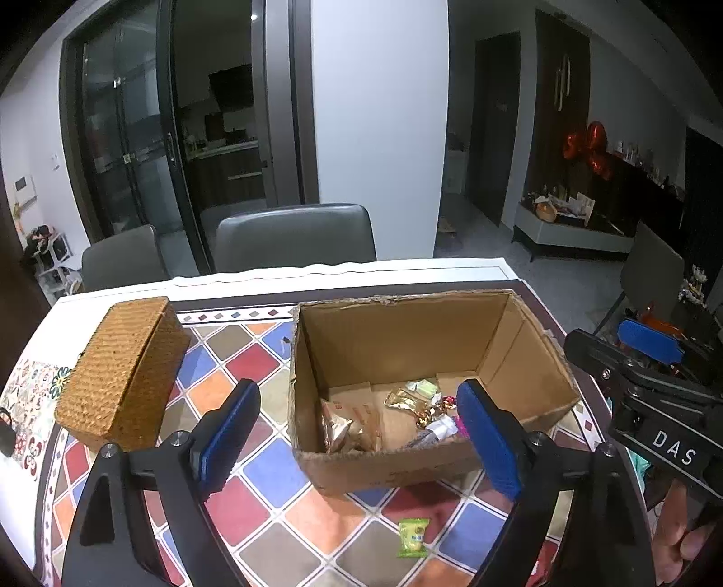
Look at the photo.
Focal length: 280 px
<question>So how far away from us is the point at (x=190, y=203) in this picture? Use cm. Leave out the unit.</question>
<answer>122.2</answer>
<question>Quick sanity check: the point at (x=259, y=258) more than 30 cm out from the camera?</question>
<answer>Yes</answer>
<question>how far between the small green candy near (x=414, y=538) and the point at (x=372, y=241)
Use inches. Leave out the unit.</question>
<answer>21.9</answer>
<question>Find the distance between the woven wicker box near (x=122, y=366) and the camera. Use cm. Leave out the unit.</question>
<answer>26.1</answer>
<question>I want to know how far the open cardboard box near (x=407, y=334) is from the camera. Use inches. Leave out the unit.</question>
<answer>11.5</answer>
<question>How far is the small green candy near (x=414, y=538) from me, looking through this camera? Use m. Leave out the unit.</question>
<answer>0.198</answer>
